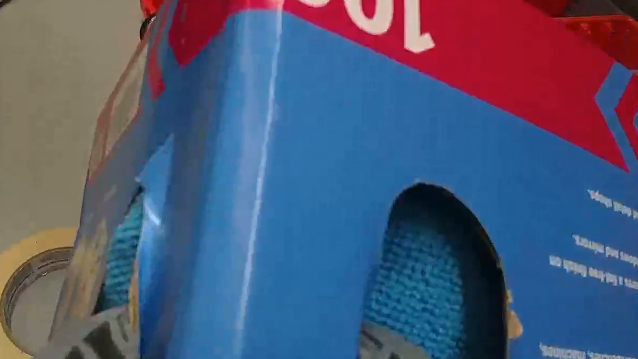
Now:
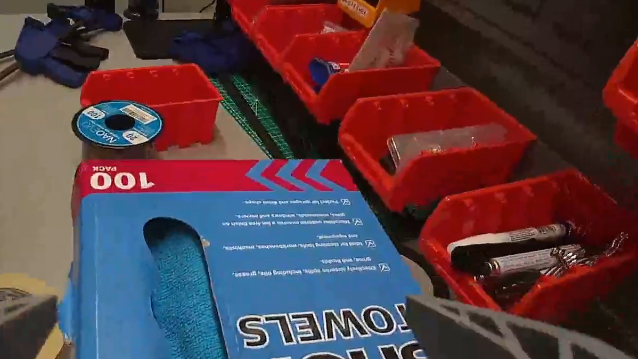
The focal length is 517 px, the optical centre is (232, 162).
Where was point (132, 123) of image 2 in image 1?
hidden
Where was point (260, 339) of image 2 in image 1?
out of view
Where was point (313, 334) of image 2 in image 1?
out of view
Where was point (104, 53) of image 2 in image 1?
out of view
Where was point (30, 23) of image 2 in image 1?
out of view
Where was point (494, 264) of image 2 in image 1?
out of view
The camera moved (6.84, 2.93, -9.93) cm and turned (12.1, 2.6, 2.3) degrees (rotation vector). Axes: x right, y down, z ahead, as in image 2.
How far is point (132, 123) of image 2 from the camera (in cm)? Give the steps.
In image 1: hidden, so can't triangulate
Depth by eye: about 55.4 cm
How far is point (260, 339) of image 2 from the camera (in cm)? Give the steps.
In image 1: out of view, so can't triangulate
Depth by eye: about 23.1 cm
